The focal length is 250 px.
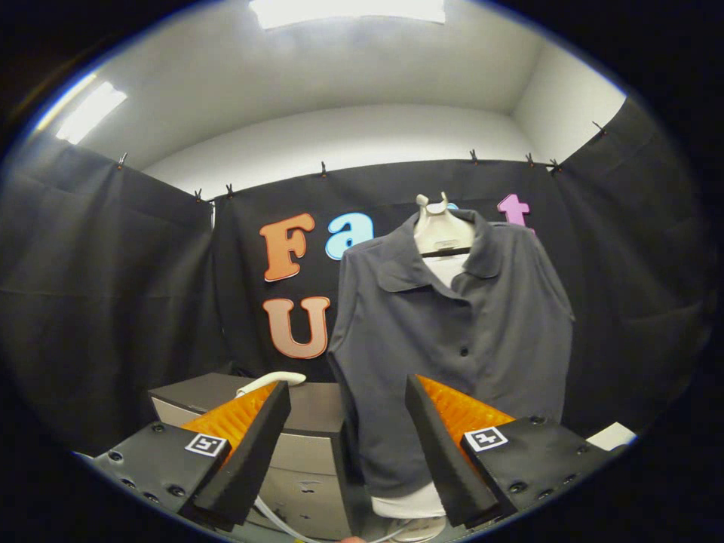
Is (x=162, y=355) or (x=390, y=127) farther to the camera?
(x=390, y=127)

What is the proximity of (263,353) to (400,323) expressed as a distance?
0.991 metres

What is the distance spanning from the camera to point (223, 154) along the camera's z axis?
1.785 metres

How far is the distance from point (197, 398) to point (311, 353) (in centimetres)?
63.5

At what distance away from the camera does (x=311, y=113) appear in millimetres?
1825

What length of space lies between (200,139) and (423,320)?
291.9cm

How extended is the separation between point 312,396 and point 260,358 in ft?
2.362

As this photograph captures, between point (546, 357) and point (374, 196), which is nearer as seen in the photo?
point (546, 357)

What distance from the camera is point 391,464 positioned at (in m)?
0.314

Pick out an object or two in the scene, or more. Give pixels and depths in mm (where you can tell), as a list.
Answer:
- garment steamer (271,378)
- white cord (277,522)
- grey cabinet (311,446): 345 mm
- white mannequin torso (440,230): 460 mm
- dark grey button-up shirt (453,332): 384 mm

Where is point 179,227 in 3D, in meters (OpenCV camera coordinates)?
(-0.899, -0.265, 0.961)

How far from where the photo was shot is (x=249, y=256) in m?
1.176

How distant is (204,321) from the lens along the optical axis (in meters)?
1.011

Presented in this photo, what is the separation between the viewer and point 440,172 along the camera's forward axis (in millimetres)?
1116

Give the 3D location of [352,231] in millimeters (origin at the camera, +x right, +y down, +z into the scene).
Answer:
(-42, -212, 1115)

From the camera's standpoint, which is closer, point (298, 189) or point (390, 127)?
point (298, 189)

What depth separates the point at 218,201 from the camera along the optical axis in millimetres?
1277

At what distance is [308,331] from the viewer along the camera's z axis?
106.4 cm
